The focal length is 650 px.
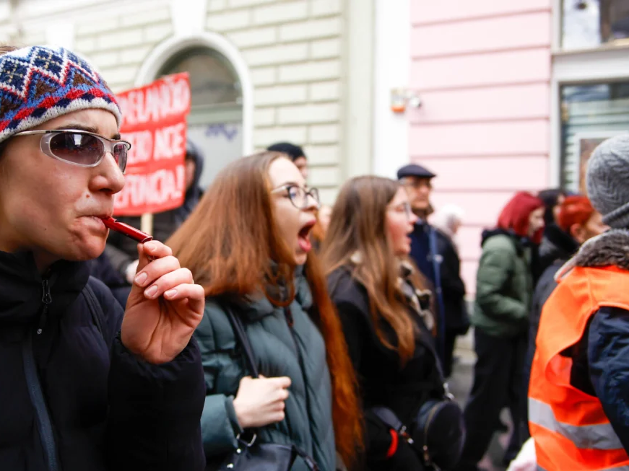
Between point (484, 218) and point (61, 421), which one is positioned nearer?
point (61, 421)

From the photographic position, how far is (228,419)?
1741 mm

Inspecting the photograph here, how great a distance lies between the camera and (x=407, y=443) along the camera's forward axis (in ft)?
8.37

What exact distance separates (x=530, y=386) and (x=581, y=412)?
0.28 m

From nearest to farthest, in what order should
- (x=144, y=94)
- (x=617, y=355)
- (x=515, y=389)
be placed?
(x=617, y=355) → (x=144, y=94) → (x=515, y=389)

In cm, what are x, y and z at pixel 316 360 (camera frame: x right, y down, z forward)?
(1, 41, 215)

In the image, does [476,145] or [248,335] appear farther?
[476,145]

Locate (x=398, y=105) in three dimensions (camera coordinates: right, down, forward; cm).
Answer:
(98, -153, 774)

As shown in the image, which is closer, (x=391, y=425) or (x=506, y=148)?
(x=391, y=425)

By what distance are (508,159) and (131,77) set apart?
5300 mm

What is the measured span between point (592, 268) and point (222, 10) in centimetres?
763

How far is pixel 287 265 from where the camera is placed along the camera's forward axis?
219cm

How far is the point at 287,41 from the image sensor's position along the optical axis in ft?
26.8

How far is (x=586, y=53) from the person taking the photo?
7.17 metres

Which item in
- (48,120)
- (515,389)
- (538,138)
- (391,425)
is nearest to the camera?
(48,120)

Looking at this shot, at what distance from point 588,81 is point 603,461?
6.24 meters

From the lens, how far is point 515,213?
5.22 meters

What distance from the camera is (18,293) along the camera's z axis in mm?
1065

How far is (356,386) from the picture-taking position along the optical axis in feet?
8.17

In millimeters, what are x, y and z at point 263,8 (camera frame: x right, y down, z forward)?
(-650, -2916, 8311)

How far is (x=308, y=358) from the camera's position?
2.11m

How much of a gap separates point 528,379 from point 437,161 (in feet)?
15.1

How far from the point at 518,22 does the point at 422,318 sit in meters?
5.28
